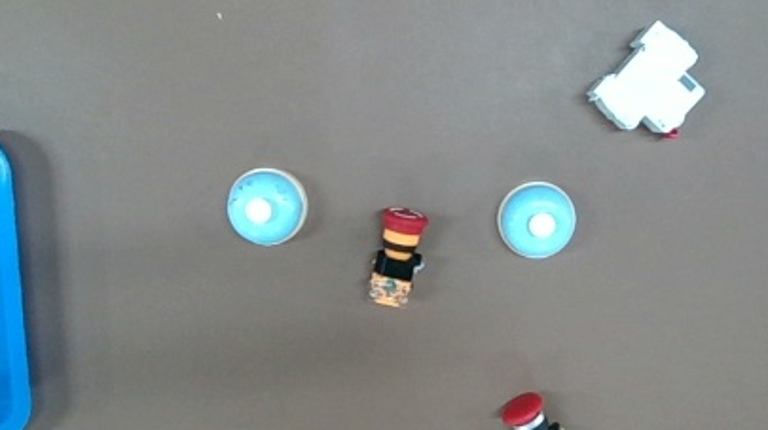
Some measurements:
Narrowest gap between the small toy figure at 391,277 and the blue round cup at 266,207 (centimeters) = 6.3 centimetres
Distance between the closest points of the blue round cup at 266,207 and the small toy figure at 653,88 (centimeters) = 23.7 centimetres
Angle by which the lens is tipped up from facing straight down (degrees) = 9°
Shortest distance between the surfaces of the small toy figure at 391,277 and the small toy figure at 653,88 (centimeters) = 15.9 centimetres
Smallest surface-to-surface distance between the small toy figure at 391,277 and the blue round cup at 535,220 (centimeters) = 5.9 centimetres
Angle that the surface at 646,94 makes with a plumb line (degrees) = 89°
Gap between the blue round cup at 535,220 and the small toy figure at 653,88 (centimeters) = 6.8 centimetres
